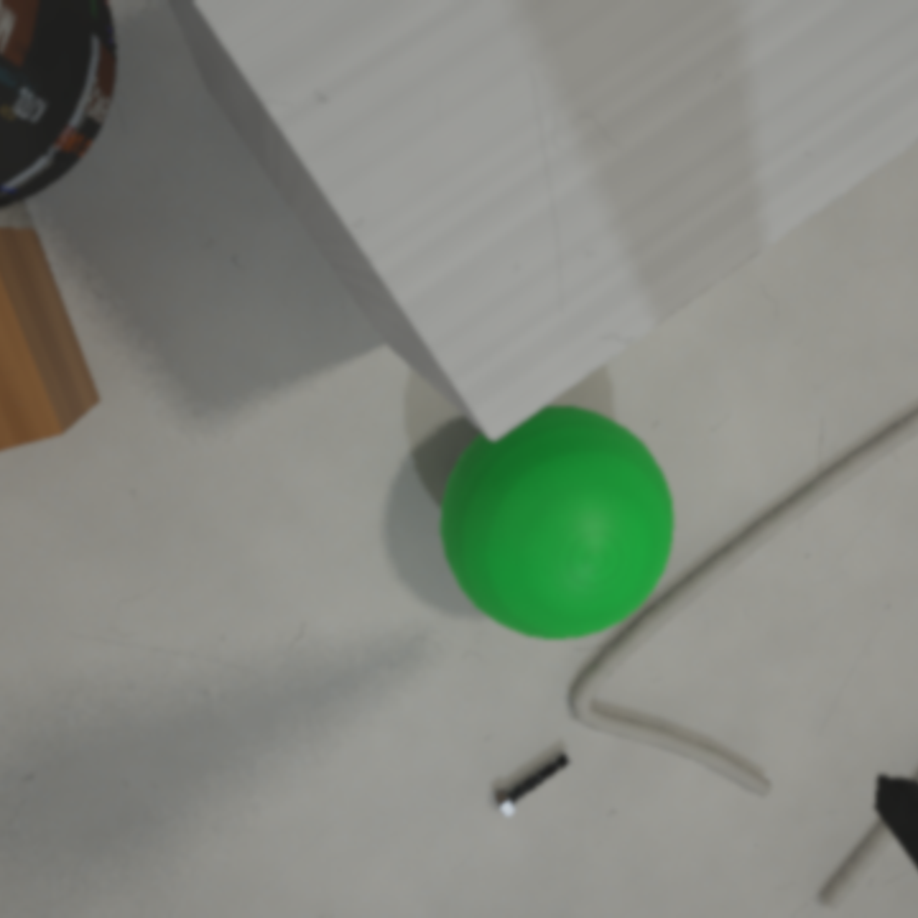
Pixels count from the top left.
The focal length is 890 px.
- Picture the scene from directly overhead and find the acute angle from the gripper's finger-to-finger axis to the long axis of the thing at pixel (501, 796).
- approximately 32 deg
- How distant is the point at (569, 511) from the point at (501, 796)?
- approximately 10 cm
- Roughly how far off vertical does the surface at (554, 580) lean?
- approximately 69 deg
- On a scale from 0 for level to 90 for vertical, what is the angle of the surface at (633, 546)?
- approximately 20 deg
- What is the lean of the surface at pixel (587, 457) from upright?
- approximately 43 deg
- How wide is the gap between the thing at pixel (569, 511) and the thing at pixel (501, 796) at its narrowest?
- approximately 5 cm
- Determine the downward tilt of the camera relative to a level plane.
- approximately 73 deg
